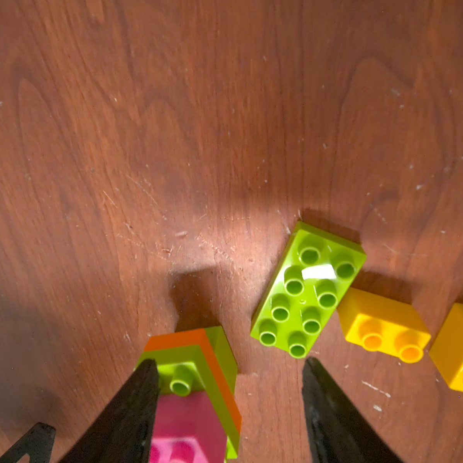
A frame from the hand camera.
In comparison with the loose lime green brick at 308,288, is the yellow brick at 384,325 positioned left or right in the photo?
Right.

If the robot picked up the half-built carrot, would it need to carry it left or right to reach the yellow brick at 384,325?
Right.

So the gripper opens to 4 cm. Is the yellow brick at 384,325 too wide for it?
No.

